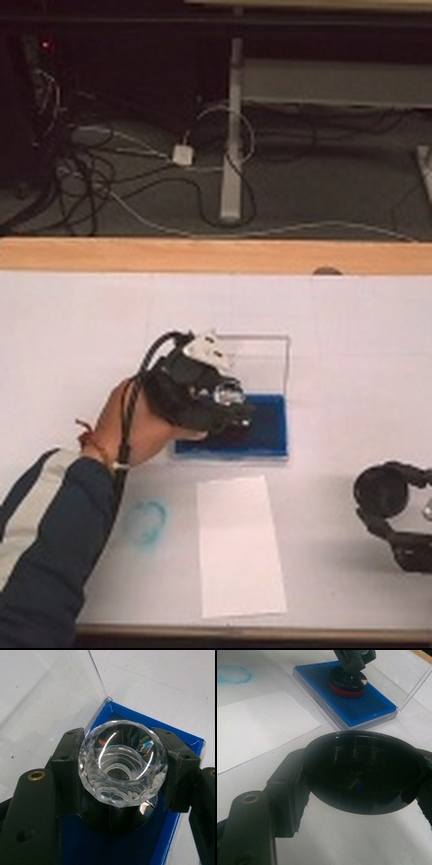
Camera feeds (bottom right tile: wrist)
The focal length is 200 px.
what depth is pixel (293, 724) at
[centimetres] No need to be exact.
23 centimetres.
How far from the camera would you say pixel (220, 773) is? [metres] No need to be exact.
0.18 metres.
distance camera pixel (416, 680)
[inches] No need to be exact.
14 inches.
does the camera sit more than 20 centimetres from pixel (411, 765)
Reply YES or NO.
NO.
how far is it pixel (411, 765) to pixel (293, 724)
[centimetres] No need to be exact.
16 centimetres.
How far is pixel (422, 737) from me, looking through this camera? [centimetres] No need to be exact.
25 centimetres.
